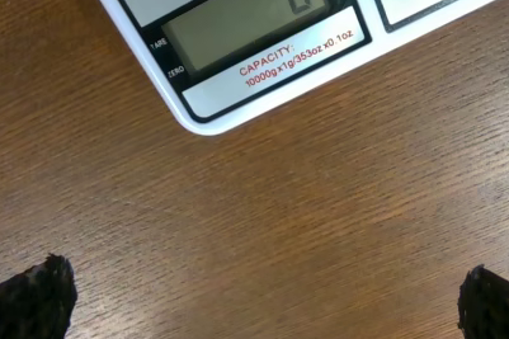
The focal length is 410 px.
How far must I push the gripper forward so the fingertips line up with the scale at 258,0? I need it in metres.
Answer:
approximately 0.069 metres
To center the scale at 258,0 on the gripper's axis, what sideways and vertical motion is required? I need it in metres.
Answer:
left by 0.005 metres, up by 0.054 metres
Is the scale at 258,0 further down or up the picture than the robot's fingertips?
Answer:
up
